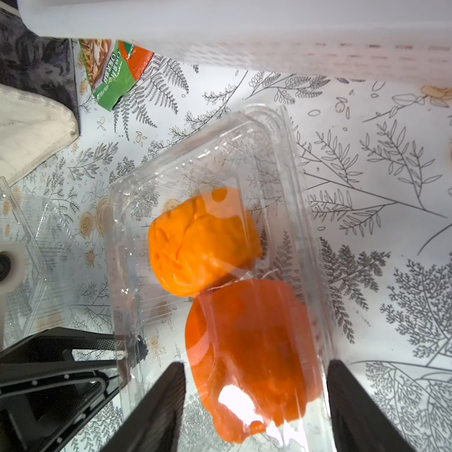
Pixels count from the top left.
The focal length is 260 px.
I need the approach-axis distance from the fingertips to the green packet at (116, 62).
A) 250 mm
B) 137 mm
A

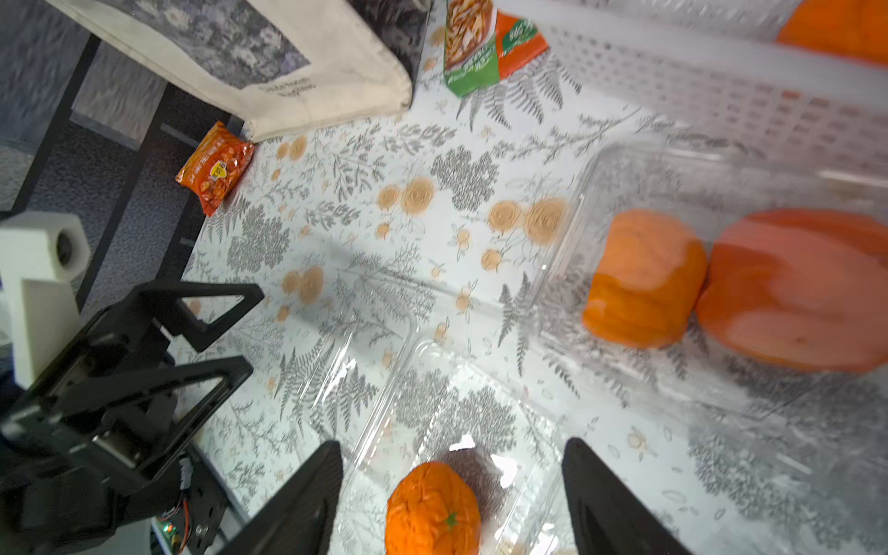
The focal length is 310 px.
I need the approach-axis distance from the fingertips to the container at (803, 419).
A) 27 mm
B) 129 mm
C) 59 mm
C

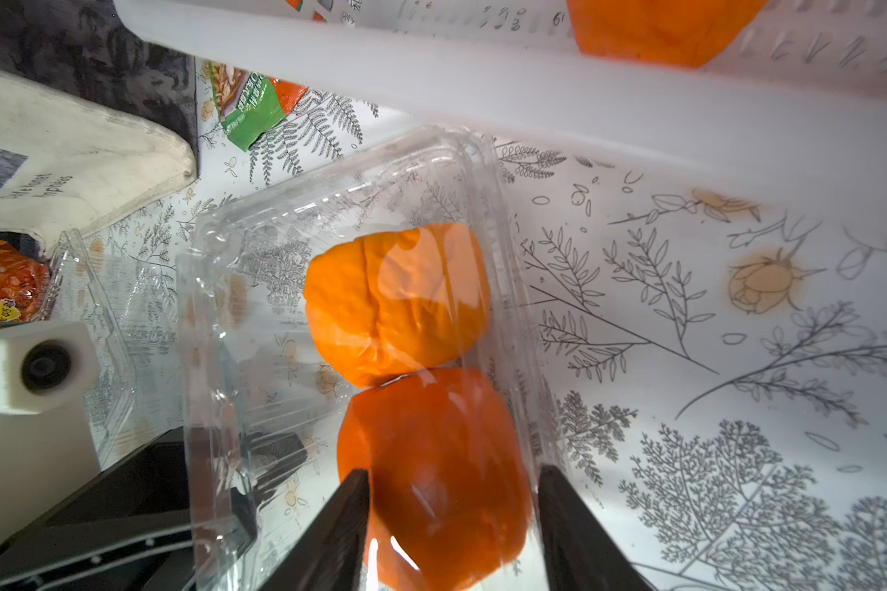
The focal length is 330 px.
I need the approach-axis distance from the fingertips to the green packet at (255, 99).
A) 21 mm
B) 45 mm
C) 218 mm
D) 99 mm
C

